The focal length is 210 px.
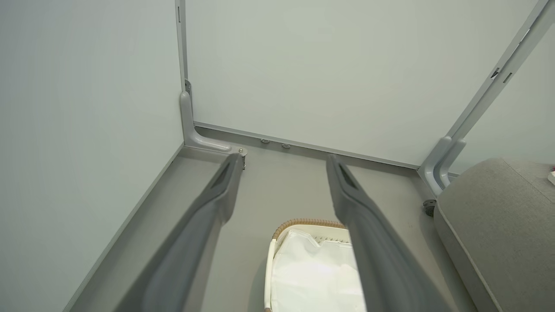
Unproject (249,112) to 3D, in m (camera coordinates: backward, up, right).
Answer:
(-0.773, 0.132, -0.102)

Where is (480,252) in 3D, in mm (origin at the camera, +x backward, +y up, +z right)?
(-490, -254, 493)

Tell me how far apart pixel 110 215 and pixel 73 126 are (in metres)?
0.20

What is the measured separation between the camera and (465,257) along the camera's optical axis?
528mm

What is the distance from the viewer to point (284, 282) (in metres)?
0.44

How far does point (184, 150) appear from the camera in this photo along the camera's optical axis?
78.7cm

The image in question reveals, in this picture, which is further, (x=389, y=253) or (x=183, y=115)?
(x=183, y=115)

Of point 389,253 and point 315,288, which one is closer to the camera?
point 389,253

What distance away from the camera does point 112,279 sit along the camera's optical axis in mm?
441

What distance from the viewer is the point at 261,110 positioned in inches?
30.15

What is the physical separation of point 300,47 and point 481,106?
2.190 ft

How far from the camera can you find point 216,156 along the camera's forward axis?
78.2 centimetres

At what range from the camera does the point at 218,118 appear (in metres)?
0.80

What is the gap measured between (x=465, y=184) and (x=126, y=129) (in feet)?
2.80

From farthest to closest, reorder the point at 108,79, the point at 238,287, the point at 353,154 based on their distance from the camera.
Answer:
1. the point at 353,154
2. the point at 238,287
3. the point at 108,79

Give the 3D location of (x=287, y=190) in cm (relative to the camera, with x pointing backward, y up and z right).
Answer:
(-73.6, -14.4, 3.4)

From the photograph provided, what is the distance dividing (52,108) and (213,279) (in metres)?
0.44

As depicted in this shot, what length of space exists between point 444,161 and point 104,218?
3.622 feet

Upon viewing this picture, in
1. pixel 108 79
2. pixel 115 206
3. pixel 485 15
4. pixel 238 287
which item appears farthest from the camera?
pixel 485 15

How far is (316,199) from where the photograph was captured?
28.55 inches

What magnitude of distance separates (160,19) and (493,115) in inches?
42.24

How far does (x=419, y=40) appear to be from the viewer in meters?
0.61

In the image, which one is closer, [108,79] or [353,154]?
[108,79]
